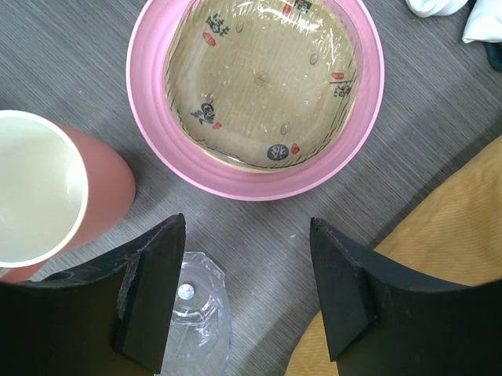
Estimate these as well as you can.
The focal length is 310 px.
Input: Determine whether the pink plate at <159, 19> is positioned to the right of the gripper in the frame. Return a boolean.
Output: False
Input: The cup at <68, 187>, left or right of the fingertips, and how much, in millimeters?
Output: 149 to the left
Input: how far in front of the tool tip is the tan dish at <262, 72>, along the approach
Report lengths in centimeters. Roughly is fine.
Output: 15
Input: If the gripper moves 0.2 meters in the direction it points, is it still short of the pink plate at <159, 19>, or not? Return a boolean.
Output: False
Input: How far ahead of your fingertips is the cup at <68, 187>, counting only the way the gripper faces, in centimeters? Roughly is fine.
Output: 8
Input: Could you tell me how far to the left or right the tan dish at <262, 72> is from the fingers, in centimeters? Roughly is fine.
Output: 1 to the right
